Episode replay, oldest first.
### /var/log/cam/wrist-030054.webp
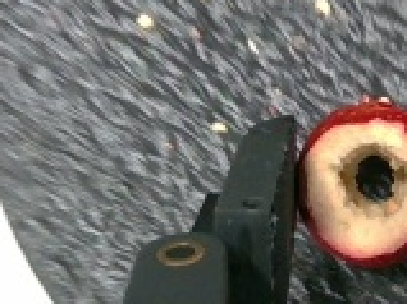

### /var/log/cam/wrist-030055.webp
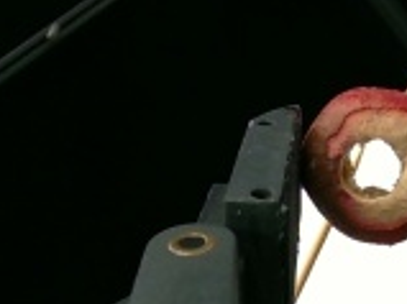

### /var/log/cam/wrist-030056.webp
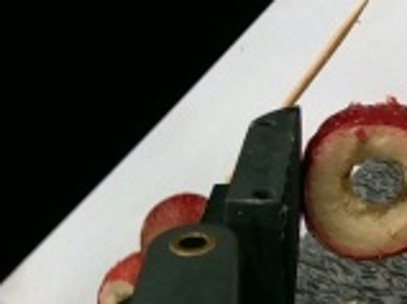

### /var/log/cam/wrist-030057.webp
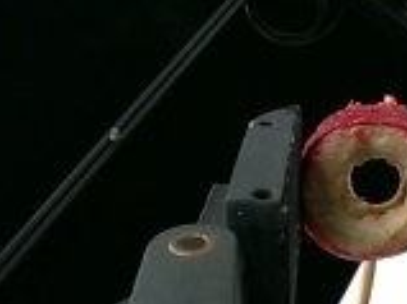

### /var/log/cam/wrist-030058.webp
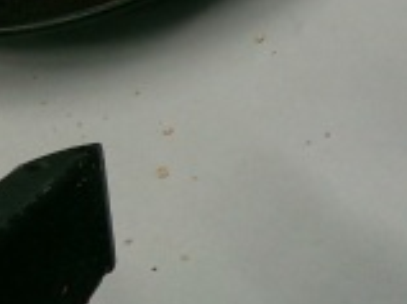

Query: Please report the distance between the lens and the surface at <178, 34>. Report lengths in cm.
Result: 18.0 centimetres
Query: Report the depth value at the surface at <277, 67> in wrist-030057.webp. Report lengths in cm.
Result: 142.4 centimetres
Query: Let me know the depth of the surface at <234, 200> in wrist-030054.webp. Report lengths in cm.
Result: 7.5 centimetres
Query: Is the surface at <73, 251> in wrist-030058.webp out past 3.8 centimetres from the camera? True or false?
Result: True
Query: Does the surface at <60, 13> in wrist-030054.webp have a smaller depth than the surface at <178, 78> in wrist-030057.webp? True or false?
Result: True
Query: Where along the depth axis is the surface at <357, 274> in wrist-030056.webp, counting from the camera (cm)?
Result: 20.2 centimetres
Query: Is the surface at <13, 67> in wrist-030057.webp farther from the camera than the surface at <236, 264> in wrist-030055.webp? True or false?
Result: True
